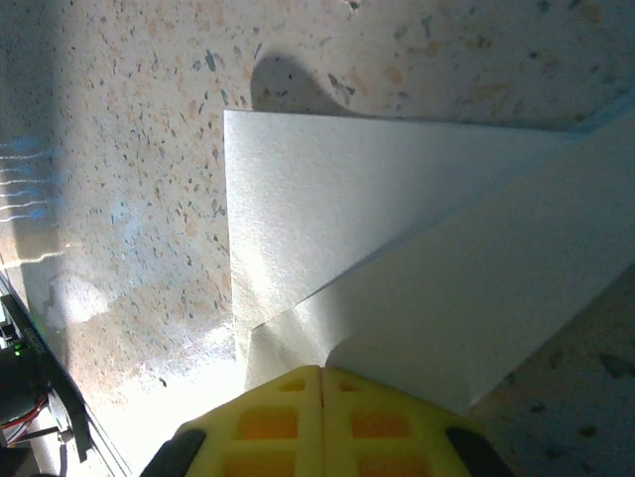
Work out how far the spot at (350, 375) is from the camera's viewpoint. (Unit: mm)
84 millimeters
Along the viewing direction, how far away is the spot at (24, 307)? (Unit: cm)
38.9 centimeters
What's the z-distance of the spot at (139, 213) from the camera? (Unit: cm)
14.1 centimeters
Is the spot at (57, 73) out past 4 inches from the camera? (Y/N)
Y
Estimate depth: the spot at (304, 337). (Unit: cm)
9.2 centimeters
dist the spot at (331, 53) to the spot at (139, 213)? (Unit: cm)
10.1 centimeters
